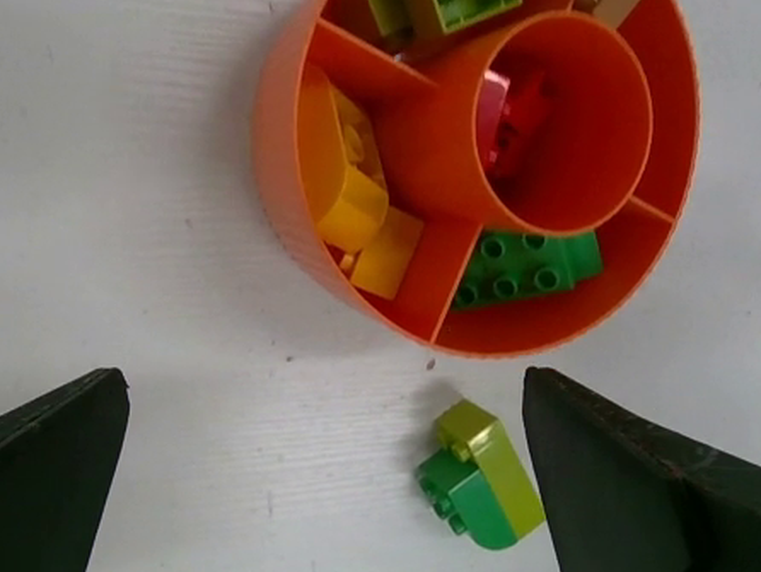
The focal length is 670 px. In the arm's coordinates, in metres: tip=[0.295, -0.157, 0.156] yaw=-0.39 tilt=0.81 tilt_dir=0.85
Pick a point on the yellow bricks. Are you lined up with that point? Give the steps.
Yellow bricks: at (350, 198)
Where the gripper would land, going straight down: (220, 306)
Gap right in the image ≈ 0.030 m
Gap up in the image ≈ 0.043 m
Image right, in the arm's axes = (cos(yaw), sin(yaw)) = (cos(-0.39), sin(-0.39)) = (0.925, -0.380)
Image up, in the arm's axes = (-sin(yaw), cos(yaw)) = (0.380, 0.925)
Move = gap right × image right + gap up × image up = 0.030 × (0.925, -0.380) + 0.043 × (0.380, 0.925) = (0.044, 0.028) m
Target = tip + move = (0.295, -0.157) + (0.044, 0.028) = (0.339, -0.129) m
Distance to move = √(0.044² + 0.028²) = 0.052 m
Lined up (within 0.02 m)? 0.052 ≥ 0.02, so no
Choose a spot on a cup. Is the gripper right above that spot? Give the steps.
Cup: at (598, 81)
Where the gripper would land, going straight down: (220, 306)
Gap right in the image ≈ 0.104 m
Gap up in the image ≈ 0.079 m
Image right, in the arm's axes = (cos(yaw), sin(yaw)) = (cos(-0.39), sin(-0.39)) = (0.925, -0.380)
Image up, in the arm's axes = (-sin(yaw), cos(yaw)) = (0.380, 0.925)
Move = gap right × image right + gap up × image up = 0.104 × (0.925, -0.380) + 0.079 × (0.380, 0.925) = (0.126, 0.034) m
Target = tip + move = (0.295, -0.157) + (0.126, 0.034) = (0.421, -0.123) m
Distance to move = √(0.126² + 0.034²) = 0.131 m
Lined up (within 0.02 m)? 0.131 ≥ 0.02, so no
